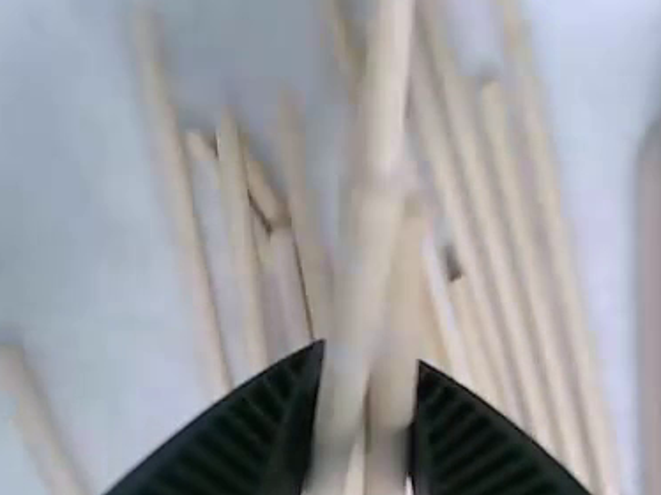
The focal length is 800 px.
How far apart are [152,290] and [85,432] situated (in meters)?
0.037

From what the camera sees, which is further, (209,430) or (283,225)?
(283,225)

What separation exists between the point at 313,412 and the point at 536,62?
0.105 metres

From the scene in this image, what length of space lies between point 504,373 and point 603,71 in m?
0.077

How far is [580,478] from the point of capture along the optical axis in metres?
0.197

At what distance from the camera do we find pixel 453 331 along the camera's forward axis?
19.3 cm

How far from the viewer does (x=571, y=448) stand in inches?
7.72

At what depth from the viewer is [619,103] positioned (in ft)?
0.622

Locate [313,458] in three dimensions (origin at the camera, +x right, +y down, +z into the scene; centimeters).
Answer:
(-0.3, 3.3, 12.6)

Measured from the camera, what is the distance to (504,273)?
19.2 cm

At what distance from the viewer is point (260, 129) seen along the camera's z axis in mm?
187

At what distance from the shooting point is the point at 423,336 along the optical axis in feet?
0.630

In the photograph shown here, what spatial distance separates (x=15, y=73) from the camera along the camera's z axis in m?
0.184

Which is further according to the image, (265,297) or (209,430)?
(265,297)

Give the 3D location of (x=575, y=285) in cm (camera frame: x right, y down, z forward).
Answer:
(6.0, 0.9, 19.3)

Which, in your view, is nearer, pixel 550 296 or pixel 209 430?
pixel 209 430

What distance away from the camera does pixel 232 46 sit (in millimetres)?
185

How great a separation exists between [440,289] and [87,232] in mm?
83

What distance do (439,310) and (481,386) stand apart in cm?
2.2

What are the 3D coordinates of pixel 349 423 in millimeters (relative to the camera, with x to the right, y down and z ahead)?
(3, 28, 125)

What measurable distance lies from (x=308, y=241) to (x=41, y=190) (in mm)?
61
